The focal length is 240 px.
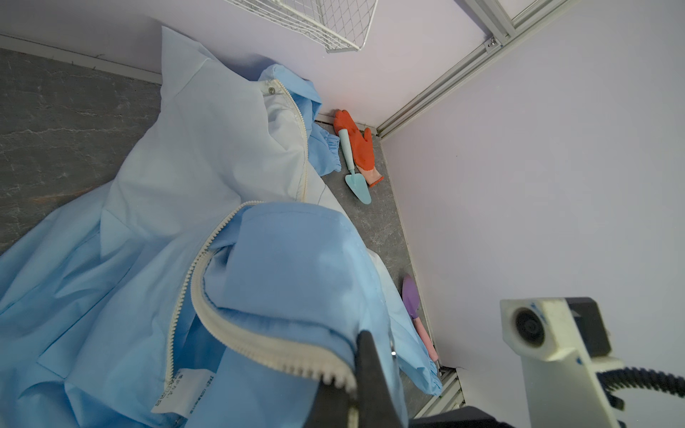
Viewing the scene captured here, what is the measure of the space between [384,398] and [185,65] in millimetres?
439

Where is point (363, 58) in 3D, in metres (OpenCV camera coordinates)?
(0.037, -0.317, 0.535)

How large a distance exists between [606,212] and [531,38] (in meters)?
0.37

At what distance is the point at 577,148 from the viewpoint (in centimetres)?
47.9

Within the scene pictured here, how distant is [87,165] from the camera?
33.2cm

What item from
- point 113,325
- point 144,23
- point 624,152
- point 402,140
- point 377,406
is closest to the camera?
point 377,406

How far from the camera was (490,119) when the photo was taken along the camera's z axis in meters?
0.59

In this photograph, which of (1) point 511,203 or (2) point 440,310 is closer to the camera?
(1) point 511,203

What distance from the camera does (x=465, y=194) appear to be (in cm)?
64.5

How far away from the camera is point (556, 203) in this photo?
0.51 metres

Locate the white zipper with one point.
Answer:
[259, 340]

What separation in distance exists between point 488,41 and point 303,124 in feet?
1.59

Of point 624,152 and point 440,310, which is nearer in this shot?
point 624,152

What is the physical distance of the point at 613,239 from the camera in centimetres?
45.3

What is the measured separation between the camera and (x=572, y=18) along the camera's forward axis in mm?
465

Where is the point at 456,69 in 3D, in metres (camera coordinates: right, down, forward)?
(0.282, -0.340, 0.615)

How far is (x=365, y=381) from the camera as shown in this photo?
2.77 inches

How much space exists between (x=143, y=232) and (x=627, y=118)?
0.80 meters
